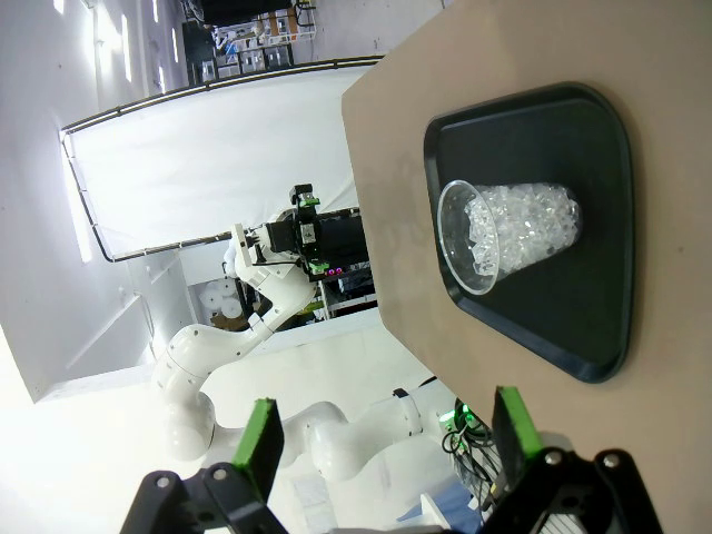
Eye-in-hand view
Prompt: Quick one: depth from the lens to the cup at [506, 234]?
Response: 28.0cm.

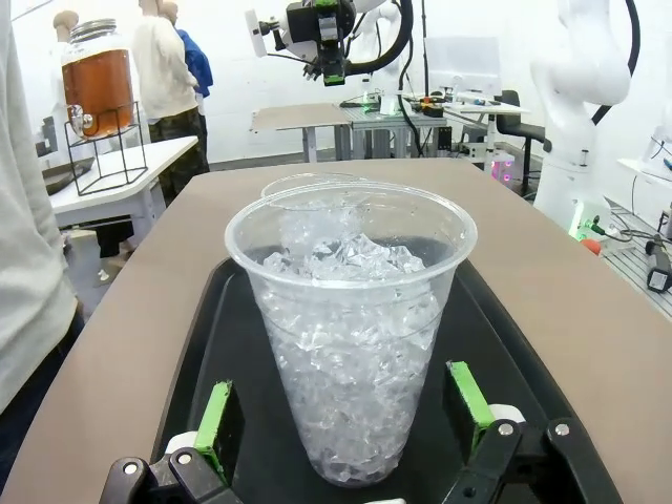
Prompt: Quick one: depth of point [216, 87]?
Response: 325.6cm.

